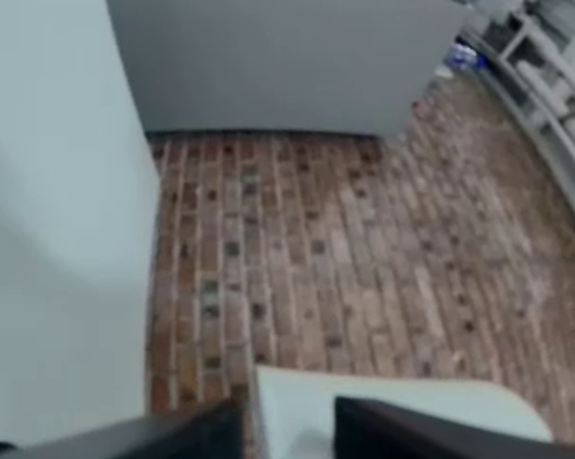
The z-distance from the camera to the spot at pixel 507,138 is 128.3 centimetres.
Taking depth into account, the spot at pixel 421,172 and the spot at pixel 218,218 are 75.3 centimetres apart.
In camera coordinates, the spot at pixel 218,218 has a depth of 80.3 centimetres.
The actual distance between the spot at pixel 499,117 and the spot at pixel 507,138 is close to 19.1 centimetres.
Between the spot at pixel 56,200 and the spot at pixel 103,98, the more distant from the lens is the spot at pixel 103,98.
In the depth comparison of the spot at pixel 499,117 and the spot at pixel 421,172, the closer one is the spot at pixel 421,172.
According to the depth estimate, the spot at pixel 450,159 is 108.8 centimetres from the camera.
